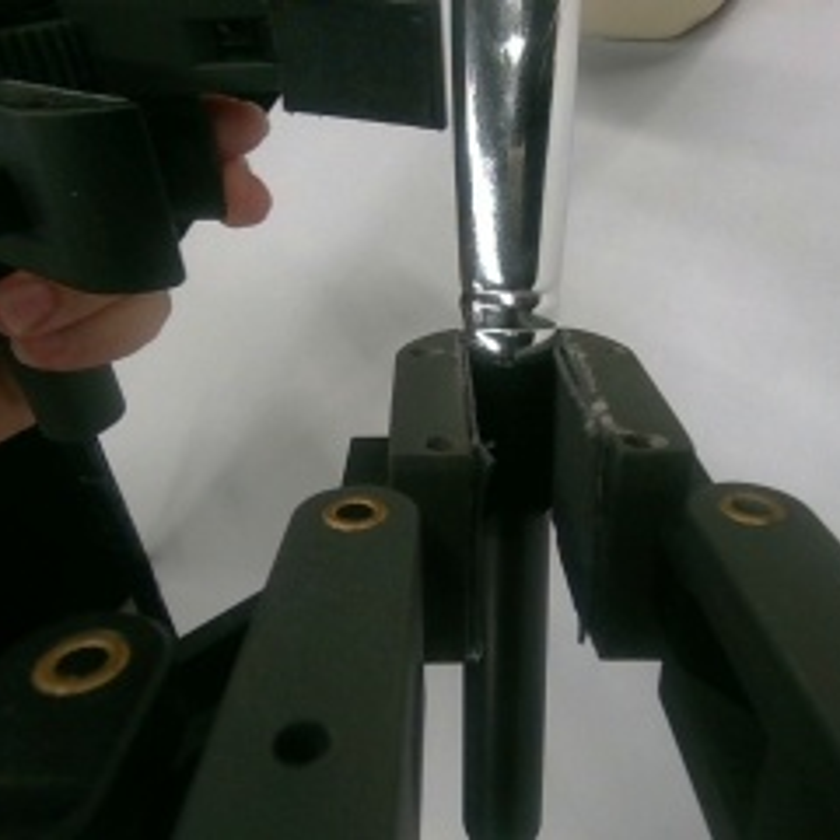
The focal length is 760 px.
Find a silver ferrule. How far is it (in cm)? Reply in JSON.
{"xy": [512, 36], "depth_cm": 7.7}
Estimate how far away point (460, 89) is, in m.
0.08
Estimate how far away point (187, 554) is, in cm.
32.7
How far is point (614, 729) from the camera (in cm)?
17.7
